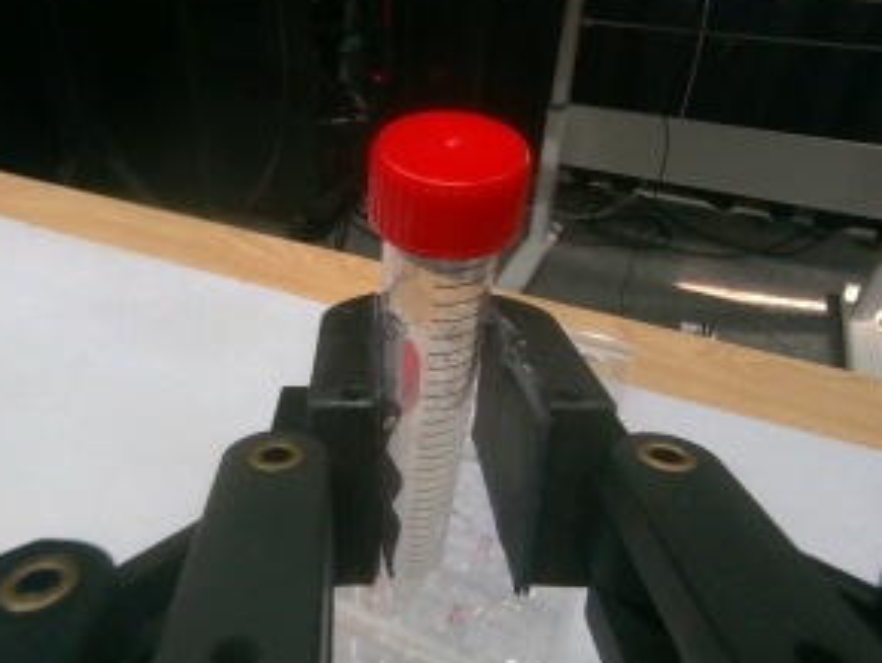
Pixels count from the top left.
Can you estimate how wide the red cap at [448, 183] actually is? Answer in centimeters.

1.7 cm

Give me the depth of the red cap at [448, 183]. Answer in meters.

0.066 m

